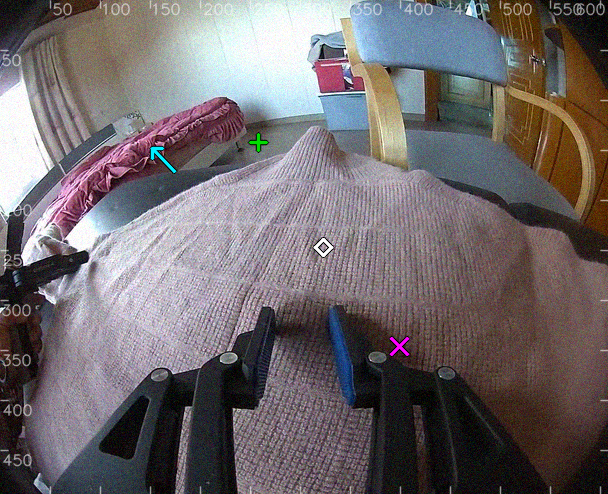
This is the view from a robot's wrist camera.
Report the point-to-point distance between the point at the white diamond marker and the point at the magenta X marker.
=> 8.6cm.
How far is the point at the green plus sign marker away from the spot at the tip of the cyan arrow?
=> 111.3cm.
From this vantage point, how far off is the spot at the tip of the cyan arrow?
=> 95.8cm.
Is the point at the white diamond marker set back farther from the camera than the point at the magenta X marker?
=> Yes.
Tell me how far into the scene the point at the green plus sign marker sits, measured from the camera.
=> 189.8cm.
